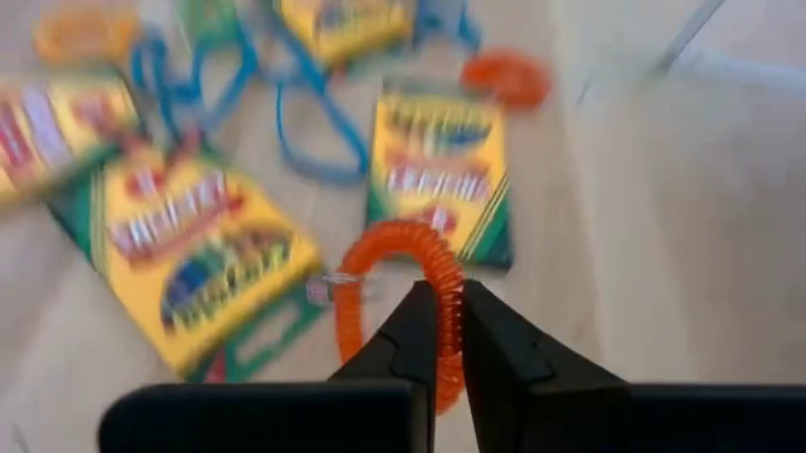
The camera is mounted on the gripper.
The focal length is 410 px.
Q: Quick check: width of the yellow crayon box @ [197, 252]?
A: 7.1 cm
